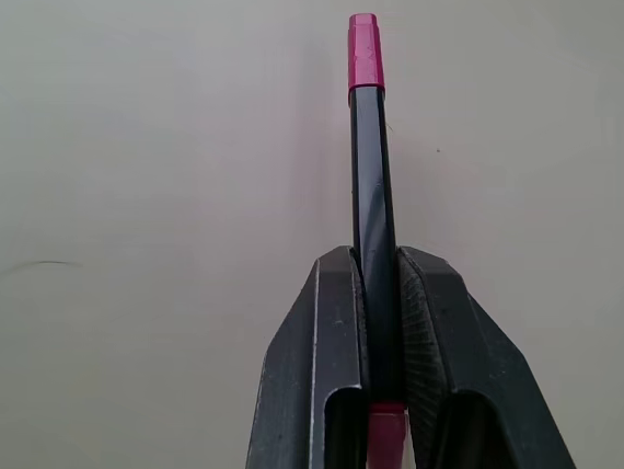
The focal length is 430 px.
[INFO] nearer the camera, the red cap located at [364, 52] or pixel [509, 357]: pixel [509, 357]
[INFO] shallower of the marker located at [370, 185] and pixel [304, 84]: marker located at [370, 185]
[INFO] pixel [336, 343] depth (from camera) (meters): 0.063
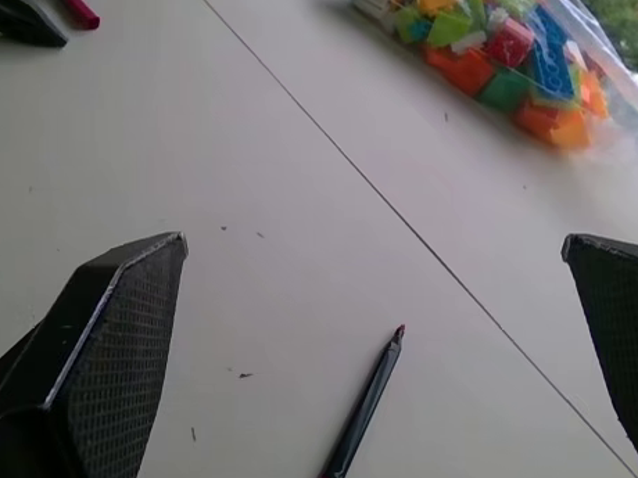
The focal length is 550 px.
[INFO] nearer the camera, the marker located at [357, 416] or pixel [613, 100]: marker located at [357, 416]
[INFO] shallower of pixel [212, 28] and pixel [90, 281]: pixel [90, 281]
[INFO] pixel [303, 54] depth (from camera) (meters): 0.435
